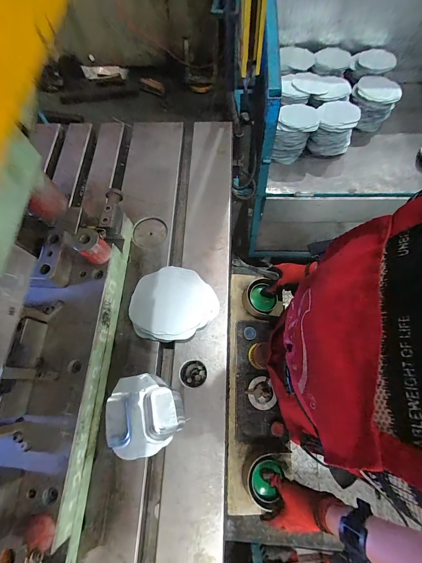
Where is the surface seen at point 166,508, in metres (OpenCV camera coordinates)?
(-0.077, 0.390, 0.448)

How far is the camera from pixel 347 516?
39.6 centimetres

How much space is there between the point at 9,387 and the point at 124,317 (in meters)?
0.226

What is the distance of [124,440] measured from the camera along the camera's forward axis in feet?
1.326

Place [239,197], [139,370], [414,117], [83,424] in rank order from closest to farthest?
[83,424] < [139,370] < [239,197] < [414,117]

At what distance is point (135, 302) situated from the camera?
538 mm

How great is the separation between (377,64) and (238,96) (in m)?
0.554

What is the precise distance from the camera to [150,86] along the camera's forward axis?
231.1 centimetres

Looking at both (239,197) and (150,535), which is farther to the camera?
(239,197)

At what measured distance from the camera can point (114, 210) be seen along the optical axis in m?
0.560

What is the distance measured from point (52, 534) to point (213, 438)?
0.265m

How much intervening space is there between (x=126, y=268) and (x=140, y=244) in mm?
72

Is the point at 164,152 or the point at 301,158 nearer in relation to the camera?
the point at 164,152

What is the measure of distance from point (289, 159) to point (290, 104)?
187 mm

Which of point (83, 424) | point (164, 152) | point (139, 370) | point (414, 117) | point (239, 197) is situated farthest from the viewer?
point (414, 117)

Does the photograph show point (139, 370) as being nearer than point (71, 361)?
No

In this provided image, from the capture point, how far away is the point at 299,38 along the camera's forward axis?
967 mm

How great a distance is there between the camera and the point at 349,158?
1.050 meters

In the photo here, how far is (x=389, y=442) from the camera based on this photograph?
0.197 metres

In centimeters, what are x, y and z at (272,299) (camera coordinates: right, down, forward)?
(14.8, 4.4, 63.0)

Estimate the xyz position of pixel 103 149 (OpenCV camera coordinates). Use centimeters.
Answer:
(-31.1, -38.3, 75.6)

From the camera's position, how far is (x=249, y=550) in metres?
1.039

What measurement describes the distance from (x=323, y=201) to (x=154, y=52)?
2.141 m
